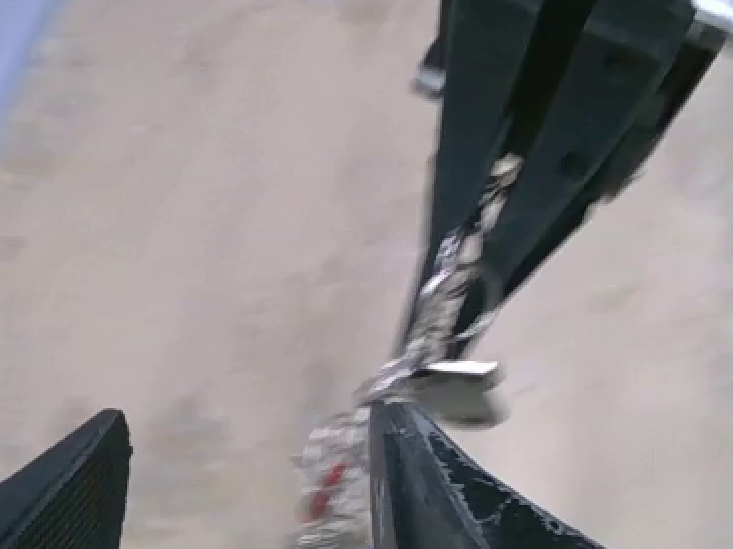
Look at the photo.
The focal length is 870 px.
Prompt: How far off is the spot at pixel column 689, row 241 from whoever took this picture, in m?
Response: 0.514 m.

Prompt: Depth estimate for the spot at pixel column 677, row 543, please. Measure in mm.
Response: 443 mm.

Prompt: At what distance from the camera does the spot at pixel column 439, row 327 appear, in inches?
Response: 9.9 in.

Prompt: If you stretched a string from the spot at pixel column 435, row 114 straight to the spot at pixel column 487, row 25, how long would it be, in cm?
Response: 39.2 cm.

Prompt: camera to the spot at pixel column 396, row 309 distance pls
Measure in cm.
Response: 54.3 cm.

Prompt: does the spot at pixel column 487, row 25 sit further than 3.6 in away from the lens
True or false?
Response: True.

